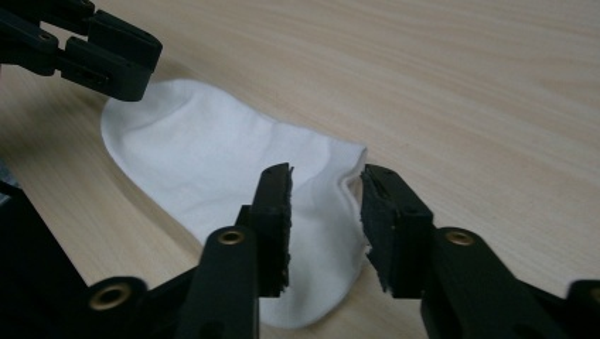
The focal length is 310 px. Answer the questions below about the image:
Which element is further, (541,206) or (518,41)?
(518,41)

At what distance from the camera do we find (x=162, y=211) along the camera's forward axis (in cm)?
17.3

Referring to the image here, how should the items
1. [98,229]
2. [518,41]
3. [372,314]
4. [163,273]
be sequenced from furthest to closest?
1. [518,41]
2. [98,229]
3. [163,273]
4. [372,314]

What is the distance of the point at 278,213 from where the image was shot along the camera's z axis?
0.071 metres

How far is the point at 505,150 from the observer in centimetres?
15.7

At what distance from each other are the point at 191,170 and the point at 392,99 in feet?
0.415

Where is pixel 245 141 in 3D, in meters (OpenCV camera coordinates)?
(-0.032, -0.016, 0.182)

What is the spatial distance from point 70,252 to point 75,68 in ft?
0.330

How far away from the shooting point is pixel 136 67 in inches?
6.86

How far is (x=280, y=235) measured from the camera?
71 millimetres

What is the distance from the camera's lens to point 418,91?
0.611 feet

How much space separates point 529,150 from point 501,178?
0.077 feet

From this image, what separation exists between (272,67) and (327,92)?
50 mm

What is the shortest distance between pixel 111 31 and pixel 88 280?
14.3cm

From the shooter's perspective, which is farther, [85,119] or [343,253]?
[85,119]

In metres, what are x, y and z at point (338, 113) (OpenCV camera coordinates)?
(0.024, -0.034, 0.187)

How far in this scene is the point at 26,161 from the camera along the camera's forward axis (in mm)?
213

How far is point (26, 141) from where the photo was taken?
0.737 ft

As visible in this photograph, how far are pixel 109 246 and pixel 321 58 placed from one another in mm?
177

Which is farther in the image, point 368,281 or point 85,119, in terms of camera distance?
point 85,119

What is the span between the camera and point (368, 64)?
205 mm

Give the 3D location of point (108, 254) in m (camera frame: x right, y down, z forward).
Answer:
(-0.103, 0.046, 0.164)

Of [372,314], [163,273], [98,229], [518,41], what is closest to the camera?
[372,314]
